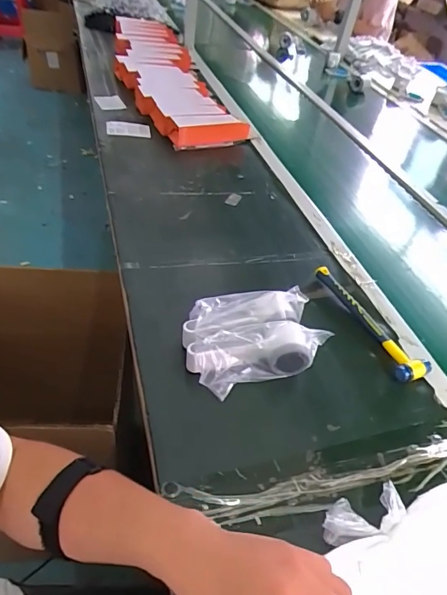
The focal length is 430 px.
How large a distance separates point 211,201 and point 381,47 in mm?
1686

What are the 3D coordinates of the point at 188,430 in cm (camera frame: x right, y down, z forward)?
(-4.3, 16.5, 52.6)

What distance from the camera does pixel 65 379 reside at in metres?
0.993

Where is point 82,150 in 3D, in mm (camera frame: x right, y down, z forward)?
(-818, -851, 2472)

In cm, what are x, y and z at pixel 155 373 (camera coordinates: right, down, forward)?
(-9.3, 10.4, 58.6)

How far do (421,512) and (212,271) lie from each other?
0.467 meters

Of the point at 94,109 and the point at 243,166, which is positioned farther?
the point at 94,109

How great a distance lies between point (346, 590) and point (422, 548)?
15.5 centimetres

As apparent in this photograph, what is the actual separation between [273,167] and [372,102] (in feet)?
2.959

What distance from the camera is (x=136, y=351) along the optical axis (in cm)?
60.1

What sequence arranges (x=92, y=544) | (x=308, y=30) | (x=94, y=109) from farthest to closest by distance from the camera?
(x=308, y=30), (x=94, y=109), (x=92, y=544)

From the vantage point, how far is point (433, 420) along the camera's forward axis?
1.898 feet

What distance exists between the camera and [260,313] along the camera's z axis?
0.599m

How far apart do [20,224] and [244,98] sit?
1167mm

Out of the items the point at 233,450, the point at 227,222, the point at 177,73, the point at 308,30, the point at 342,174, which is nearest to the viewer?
the point at 233,450

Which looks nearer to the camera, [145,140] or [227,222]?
[227,222]

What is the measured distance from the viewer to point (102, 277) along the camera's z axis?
0.923m

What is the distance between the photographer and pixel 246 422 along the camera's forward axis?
1.772 ft

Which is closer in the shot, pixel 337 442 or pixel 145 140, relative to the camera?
pixel 337 442

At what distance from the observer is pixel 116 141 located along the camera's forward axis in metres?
1.018

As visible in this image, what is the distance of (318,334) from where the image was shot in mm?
561

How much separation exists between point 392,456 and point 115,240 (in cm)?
55.1

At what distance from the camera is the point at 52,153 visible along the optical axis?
8.074 feet
